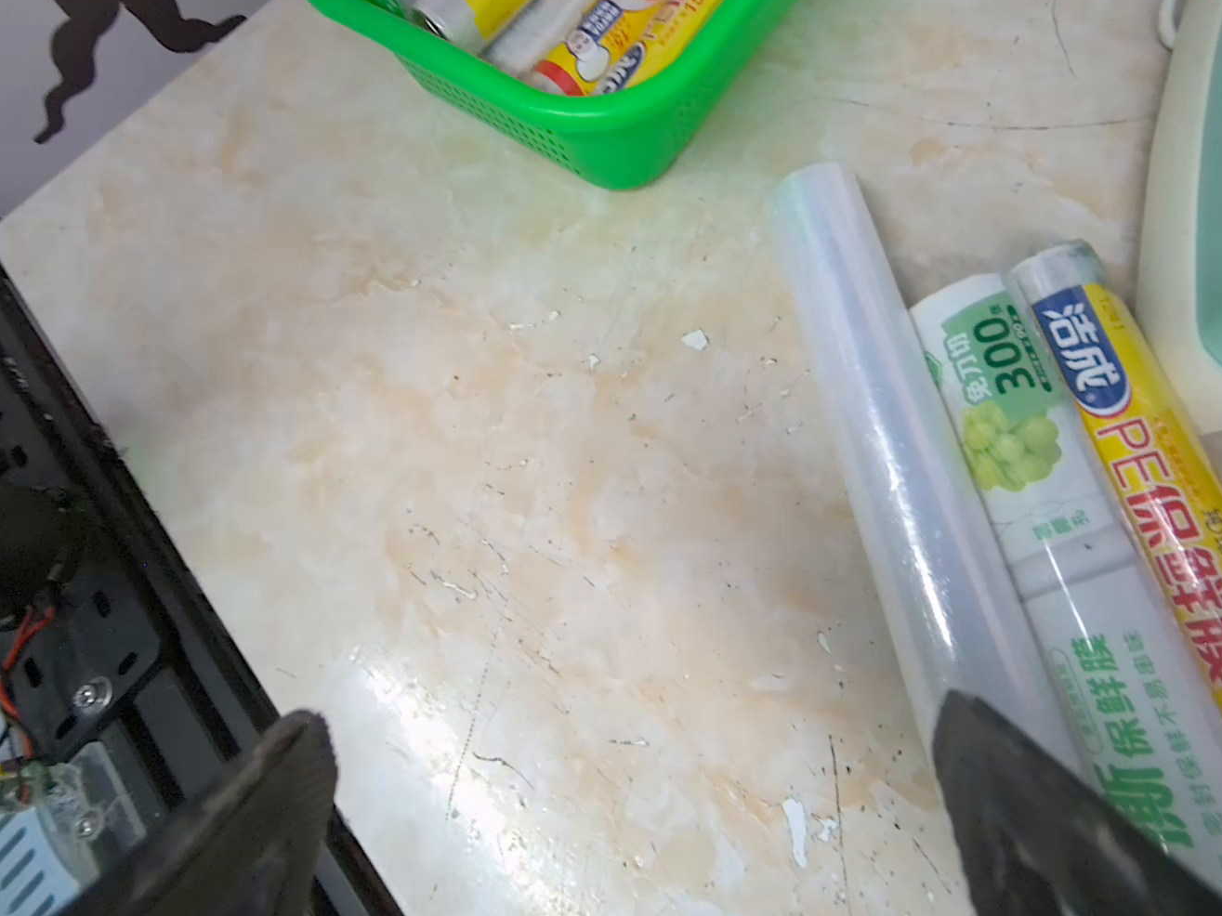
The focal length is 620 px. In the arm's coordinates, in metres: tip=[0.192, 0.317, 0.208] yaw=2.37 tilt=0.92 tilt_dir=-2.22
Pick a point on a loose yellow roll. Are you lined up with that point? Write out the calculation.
Loose yellow roll: pixel (1191, 542)
Spot straight below the gripper: (700, 717)
Offset right in the picture ≈ 0.185 m
Offset up in the picture ≈ 0.058 m
Picture right, in the arm's axes = (cos(yaw), sin(yaw)) = (cos(2.37), sin(2.37)) = (-0.717, 0.697)
Picture up, in the arm's axes = (-sin(yaw), cos(yaw)) = (-0.697, -0.717)
Move = offset right × picture right + offset up × picture up = 0.185 × (-0.717, 0.697) + 0.058 × (-0.697, -0.717) = (-0.173, 0.087) m
Target = tip + move = (0.192, 0.317) + (-0.173, 0.087) = (0.019, 0.404) m
Distance to move = √((-0.173)² + 0.087²) = 0.194 m
Lined up (within 0.02 m)? 0.194 ≥ 0.02, so no
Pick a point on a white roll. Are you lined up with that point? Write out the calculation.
White roll: pixel (1028, 504)
Spot straight below the gripper: (700, 717)
Offset right in the picture ≈ 0.130 m
Offset up in the picture ≈ 0.070 m
Picture right, in the arm's axes = (cos(yaw), sin(yaw)) = (cos(2.37), sin(2.37)) = (-0.717, 0.697)
Picture up, in the arm's axes = (-sin(yaw), cos(yaw)) = (-0.697, -0.717)
Move = offset right × picture right + offset up × picture up = 0.130 × (-0.717, 0.697) + 0.070 × (-0.697, -0.717) = (-0.142, 0.040) m
Target = tip + move = (0.192, 0.317) + (-0.142, 0.040) = (0.050, 0.357) m
Distance to move = √((-0.142)² + 0.040²) = 0.148 m
Lined up (within 0.02 m)? 0.148 ≥ 0.02, so no
